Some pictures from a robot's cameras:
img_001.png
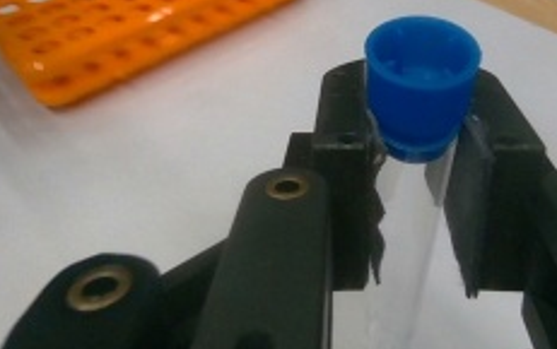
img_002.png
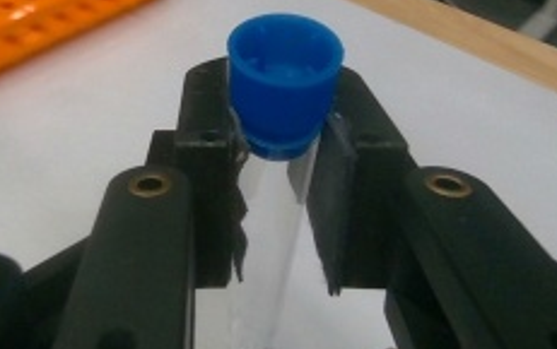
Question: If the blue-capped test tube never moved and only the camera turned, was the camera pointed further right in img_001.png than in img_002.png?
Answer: no

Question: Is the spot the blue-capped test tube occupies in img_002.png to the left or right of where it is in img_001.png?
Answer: left

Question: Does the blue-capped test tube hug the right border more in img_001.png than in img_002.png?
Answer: yes

